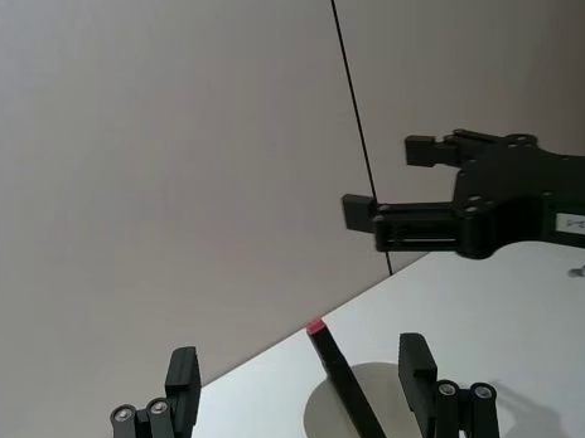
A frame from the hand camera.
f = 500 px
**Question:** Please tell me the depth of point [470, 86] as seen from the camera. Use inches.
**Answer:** Approximately 25 inches.

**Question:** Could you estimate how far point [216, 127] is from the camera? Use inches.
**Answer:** Roughly 19 inches.

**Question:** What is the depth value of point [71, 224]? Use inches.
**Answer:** 17 inches, roughly.

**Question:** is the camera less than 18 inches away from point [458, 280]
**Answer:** No

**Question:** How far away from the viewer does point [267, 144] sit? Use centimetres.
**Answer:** 51 centimetres from the camera.

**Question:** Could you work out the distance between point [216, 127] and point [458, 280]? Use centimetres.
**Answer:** ~34 centimetres

